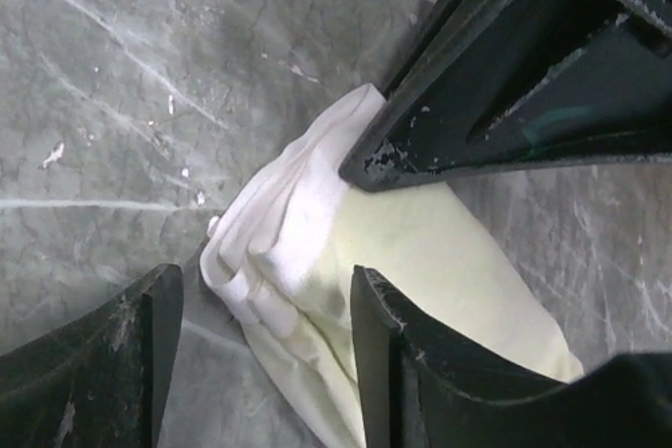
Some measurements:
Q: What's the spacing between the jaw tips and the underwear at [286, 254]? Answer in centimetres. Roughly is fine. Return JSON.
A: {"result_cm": 1}
